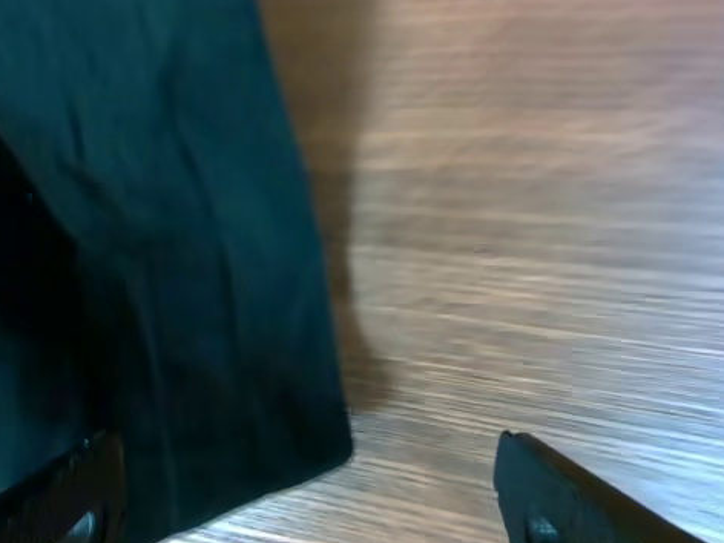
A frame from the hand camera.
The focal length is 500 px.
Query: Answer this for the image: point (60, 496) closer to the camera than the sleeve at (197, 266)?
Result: Yep
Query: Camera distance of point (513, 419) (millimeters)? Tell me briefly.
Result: 139 mm, roughly.
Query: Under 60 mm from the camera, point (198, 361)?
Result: Nope
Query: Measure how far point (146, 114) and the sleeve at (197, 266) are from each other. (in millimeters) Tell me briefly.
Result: Estimated: 45 mm.
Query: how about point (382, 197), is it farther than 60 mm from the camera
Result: Yep
